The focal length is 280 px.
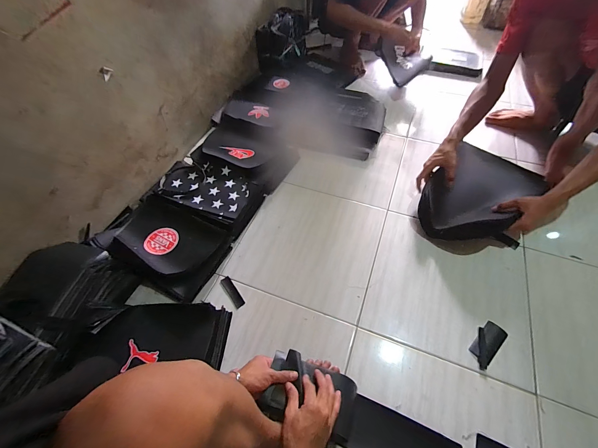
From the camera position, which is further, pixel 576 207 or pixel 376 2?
pixel 376 2

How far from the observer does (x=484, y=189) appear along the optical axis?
0.86 metres

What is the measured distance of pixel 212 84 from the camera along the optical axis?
1.09 m

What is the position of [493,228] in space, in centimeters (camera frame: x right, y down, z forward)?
(53.4, 1.2, 75.7)

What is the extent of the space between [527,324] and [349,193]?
588 millimetres

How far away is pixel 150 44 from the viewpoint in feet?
2.64

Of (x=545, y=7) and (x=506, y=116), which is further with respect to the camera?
(x=506, y=116)

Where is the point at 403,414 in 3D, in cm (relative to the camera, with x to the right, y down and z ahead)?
(22.2, 40.3, 58.5)

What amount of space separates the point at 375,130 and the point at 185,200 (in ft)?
2.41

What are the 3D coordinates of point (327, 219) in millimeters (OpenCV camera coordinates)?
(92, -14, 889)

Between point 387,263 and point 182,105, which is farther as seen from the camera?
point 182,105

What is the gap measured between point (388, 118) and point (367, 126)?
157 millimetres

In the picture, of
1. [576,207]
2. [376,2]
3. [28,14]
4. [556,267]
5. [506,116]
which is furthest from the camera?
[376,2]

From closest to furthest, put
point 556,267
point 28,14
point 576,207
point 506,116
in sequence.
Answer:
point 28,14
point 556,267
point 576,207
point 506,116

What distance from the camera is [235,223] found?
845 millimetres

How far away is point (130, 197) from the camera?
0.89 meters

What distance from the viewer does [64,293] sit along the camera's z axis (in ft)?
2.05

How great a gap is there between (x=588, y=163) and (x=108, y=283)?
1.26m

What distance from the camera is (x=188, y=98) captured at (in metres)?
1.00

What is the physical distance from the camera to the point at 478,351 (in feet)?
2.13

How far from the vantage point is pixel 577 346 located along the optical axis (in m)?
0.65

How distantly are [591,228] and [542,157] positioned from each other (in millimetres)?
324

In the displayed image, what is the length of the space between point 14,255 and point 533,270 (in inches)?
52.69
